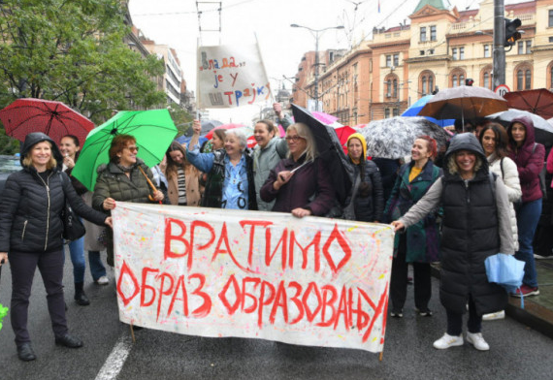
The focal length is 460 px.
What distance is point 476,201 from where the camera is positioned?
3.66 meters

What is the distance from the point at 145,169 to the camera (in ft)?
15.1

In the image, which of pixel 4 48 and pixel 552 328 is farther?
pixel 4 48

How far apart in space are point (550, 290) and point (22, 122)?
20.9 ft

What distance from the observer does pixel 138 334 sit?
4.16 m

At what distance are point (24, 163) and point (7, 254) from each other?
0.72m

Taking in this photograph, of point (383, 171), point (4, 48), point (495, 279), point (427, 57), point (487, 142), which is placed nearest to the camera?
point (495, 279)

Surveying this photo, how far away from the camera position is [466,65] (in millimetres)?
60051

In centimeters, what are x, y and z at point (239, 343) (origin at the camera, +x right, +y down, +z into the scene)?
(-32, 131, 396)

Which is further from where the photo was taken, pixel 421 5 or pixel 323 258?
pixel 421 5

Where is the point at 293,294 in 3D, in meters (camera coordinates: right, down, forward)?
(0.13, 0.81, 3.62)

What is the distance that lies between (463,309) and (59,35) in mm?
16515

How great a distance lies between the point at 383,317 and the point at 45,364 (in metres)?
2.59

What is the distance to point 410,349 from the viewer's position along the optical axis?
383cm

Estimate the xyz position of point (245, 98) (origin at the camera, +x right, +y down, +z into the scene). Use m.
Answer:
(-0.42, -1.25, 6.25)

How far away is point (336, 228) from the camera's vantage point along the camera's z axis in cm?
359

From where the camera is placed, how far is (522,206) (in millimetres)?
4977

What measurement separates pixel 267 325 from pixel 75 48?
1580cm

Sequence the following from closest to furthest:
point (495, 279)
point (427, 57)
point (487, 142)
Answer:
point (495, 279)
point (487, 142)
point (427, 57)

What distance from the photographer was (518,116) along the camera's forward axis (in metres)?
4.99

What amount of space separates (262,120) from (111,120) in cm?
149

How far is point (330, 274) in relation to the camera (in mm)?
3607
